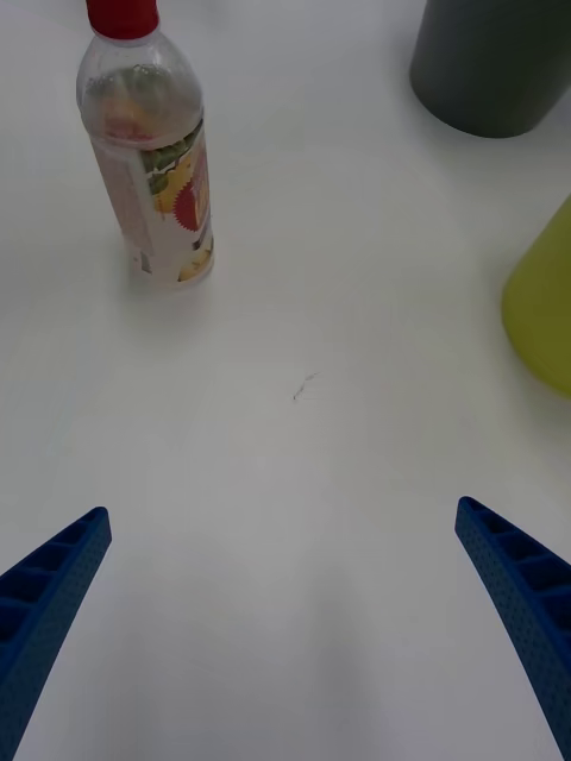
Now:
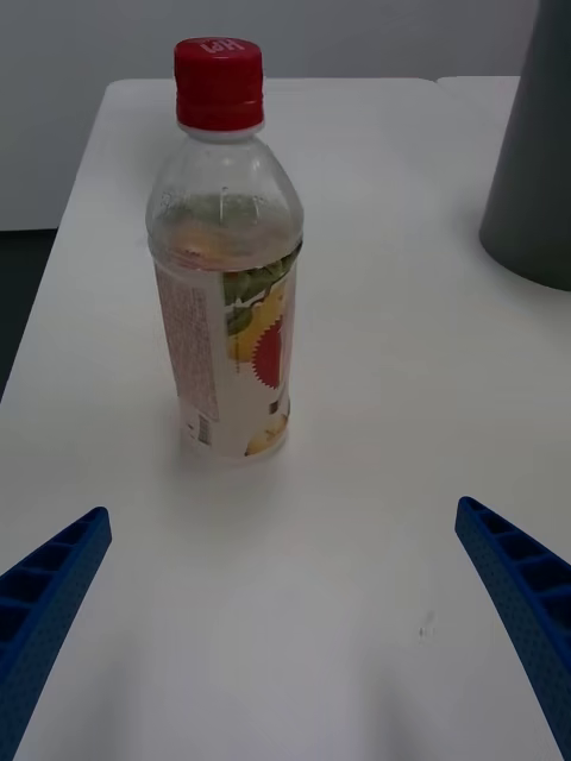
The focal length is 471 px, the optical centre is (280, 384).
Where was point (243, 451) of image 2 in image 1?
[176, 278]
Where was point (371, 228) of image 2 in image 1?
[308, 56]
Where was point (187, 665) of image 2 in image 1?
[141, 418]
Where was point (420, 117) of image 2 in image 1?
out of view
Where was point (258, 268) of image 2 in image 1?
[165, 146]
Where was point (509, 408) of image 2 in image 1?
[393, 246]
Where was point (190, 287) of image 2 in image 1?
[118, 158]
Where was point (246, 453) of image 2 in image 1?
[179, 279]
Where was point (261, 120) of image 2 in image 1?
[157, 24]
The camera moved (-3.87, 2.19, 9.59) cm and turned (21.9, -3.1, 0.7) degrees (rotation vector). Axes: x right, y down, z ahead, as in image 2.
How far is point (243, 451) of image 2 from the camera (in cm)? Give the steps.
Match in image 1: (176, 278)
Lens distortion: small
With the camera's turn undone = (176, 278) rotated by (-21.9, 3.1, -0.7) degrees = (204, 462)
Parallax in x = 204 - 243 = -39 px
Pixels from centre = 204 - 280 = -76 px
Depth = (focal length * move right - pixels from centre * move ahead) / parallax = (471 * (-3.87) - (-76) * 9.59) / (-39) = (-1822.77 - (-728.84)) / (-39) = -1093.93 / (-39) = 28.0 cm
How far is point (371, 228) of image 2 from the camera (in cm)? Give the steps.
Match in image 1: (308, 56)
Lens distortion: too large to triangulate
Depth by eye ~ 49.1 cm
